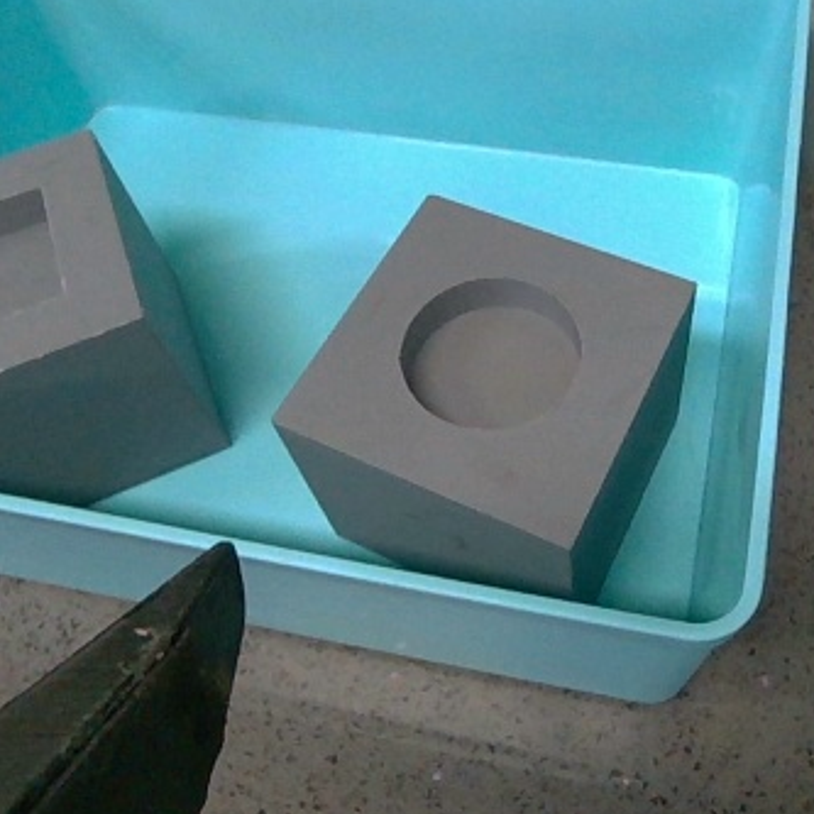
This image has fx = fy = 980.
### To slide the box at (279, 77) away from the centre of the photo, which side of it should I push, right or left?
right

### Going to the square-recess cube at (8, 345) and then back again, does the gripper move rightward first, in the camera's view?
no

